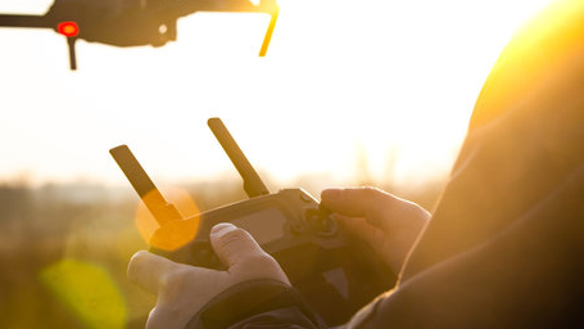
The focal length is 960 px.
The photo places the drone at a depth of 954 millimeters.
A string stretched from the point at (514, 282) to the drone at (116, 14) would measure 651 millimeters.
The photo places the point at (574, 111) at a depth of 370 millimeters.
